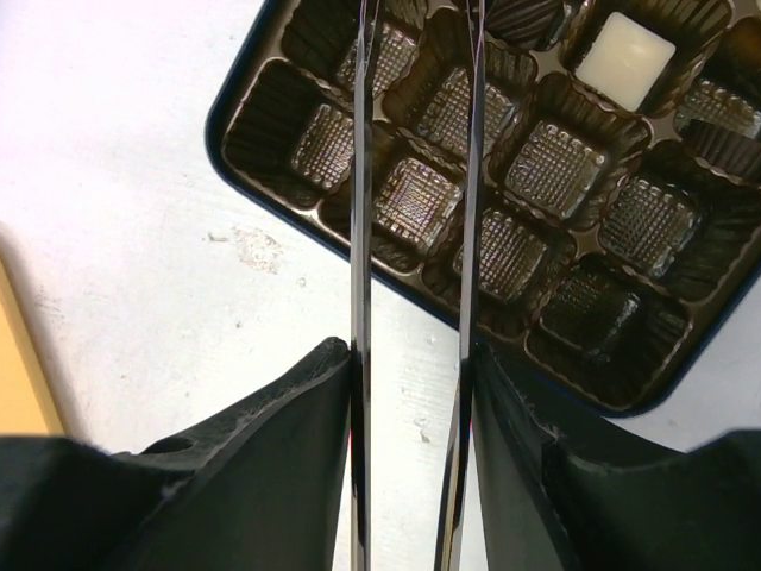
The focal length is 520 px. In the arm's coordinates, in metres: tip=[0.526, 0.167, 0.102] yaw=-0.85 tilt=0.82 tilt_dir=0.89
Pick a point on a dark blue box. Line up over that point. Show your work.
Dark blue box: pixel (634, 406)
Going straight down, the gripper lands at: (445, 313)
Offset right in the image ≈ 0.069 m
Offset up in the image ≈ -0.023 m
Image right, in the arm's axes = (cos(yaw), sin(yaw)) = (cos(-0.85), sin(-0.85)) = (0.660, -0.751)
Image up, in the arm's axes = (-sin(yaw), cos(yaw)) = (0.751, 0.660)
Move = offset right · image right + offset up · image up = 0.069 · (0.660, -0.751) + (-0.023) · (0.751, 0.660) = (0.028, -0.067) m
Target = tip + move = (0.526, 0.167) + (0.028, -0.067) = (0.554, 0.100) m
Length of the move = √(0.028² + (-0.067)²) = 0.073 m
Already lined up (within 0.02 m)? 0.073 ≥ 0.02, so no
